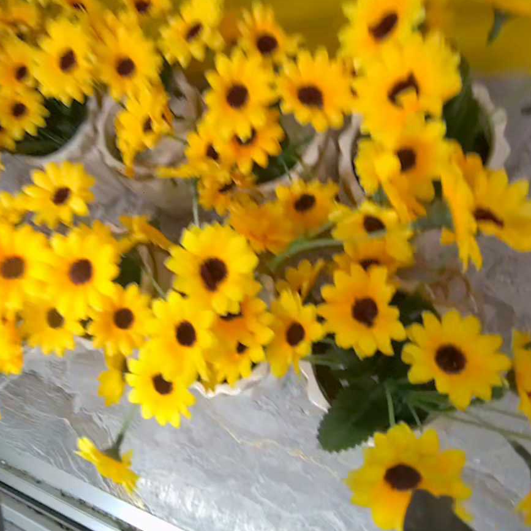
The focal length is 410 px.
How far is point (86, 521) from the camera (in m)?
0.35
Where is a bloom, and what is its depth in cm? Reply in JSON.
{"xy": [452, 357], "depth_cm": 16.0}
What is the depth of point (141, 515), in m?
0.34
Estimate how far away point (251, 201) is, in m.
0.25
